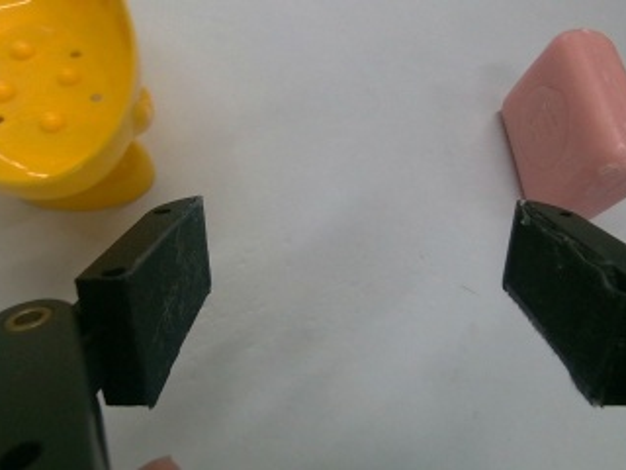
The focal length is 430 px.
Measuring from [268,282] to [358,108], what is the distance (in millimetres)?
102

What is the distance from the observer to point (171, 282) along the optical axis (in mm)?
89

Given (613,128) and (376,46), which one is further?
(376,46)

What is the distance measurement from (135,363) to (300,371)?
0.264 feet

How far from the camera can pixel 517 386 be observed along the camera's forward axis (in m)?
0.158

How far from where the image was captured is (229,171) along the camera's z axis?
0.593 ft

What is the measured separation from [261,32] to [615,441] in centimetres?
24.1

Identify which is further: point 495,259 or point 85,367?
point 495,259

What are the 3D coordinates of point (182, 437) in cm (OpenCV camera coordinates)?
(-4.1, 6.4, 13.4)

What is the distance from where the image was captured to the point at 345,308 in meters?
0.161

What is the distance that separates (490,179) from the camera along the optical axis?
20.3 cm

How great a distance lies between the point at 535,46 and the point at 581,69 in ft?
0.341

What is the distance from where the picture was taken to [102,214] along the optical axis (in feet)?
0.539

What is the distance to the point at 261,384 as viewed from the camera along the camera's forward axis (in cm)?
14.5

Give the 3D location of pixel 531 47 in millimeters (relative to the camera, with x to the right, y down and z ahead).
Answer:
(136, -117, 258)

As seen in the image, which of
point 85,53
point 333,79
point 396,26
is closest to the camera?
point 85,53

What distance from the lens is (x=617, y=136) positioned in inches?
6.08

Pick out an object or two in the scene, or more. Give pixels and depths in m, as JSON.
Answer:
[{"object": "glossy bright-yellow plastic soap dish", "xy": [34, 96], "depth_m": 0.154}, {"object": "pale pink rectangular soap bar", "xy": [580, 122], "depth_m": 0.165}]
